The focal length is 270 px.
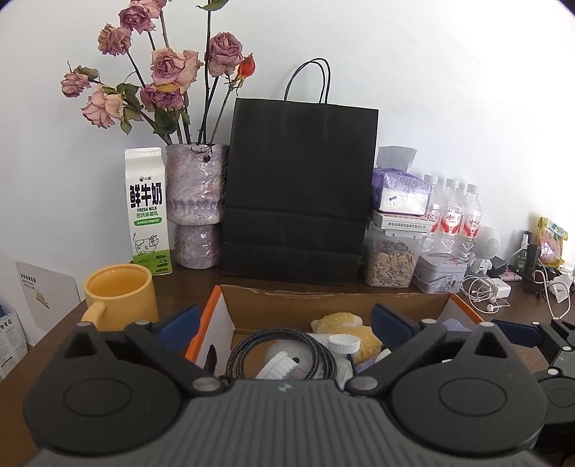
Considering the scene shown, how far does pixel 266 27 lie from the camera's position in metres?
0.454

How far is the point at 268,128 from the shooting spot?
1.432ft

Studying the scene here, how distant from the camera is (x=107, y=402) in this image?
1.70 inches

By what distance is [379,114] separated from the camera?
1.672 ft

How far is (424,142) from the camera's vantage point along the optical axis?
521 millimetres

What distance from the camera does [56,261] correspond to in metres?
0.653

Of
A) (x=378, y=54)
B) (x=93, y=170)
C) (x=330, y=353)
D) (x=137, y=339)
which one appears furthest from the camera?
(x=93, y=170)

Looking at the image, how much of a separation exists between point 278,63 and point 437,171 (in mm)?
431

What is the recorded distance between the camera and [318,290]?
0.484 m

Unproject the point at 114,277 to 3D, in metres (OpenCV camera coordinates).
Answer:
(-0.237, 0.052, 0.315)

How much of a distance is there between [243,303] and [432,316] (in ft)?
0.896

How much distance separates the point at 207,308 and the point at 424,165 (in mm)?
539

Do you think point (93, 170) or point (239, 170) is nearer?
point (239, 170)

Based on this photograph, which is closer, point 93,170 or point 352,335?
point 352,335

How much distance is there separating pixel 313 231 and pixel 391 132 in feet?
0.946

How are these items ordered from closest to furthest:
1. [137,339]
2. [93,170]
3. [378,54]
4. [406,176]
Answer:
[137,339] → [406,176] → [378,54] → [93,170]

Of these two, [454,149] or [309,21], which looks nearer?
[309,21]

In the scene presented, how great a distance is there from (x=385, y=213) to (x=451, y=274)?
20.8cm

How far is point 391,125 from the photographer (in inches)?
20.29

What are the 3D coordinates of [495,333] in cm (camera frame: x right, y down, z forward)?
(7.5, 3.3, 7.0)

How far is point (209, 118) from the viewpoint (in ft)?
1.646

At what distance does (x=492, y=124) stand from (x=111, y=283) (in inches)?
34.31

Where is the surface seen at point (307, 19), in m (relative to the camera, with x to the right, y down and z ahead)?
(0.047, -0.486, 0.445)
